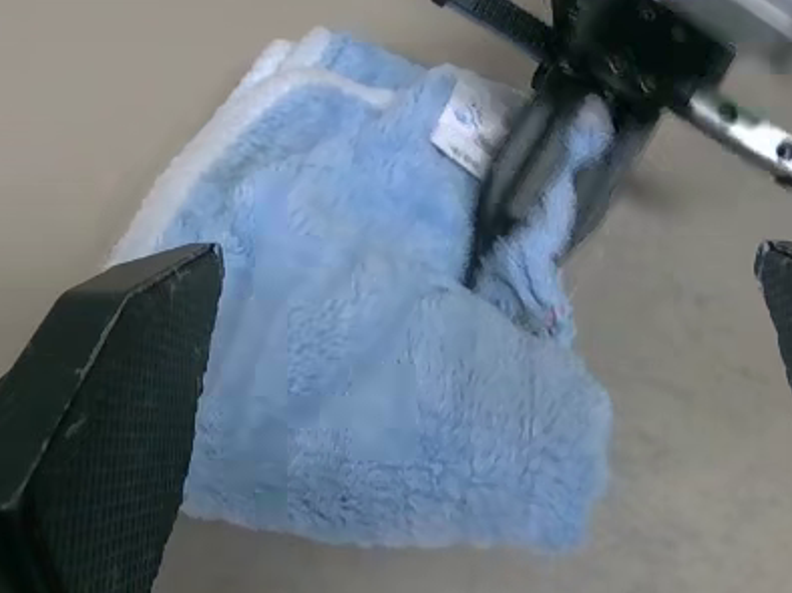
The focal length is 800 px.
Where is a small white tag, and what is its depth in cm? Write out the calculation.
Location: (467, 133)
Edges: (443, 111), (500, 141)
Size in the image = √((500 − 443)² + (141 − 111)²) = 64 px
Actual size ≈ 1.7 cm
Depth = focal length × actual size / size in the image = 800 × 1.7 / 64 = 21.2 cm
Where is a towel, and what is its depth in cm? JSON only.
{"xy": [386, 405], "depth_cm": 15.2}
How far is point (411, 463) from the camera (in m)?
0.15
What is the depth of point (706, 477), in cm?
18.8
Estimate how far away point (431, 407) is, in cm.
15.1
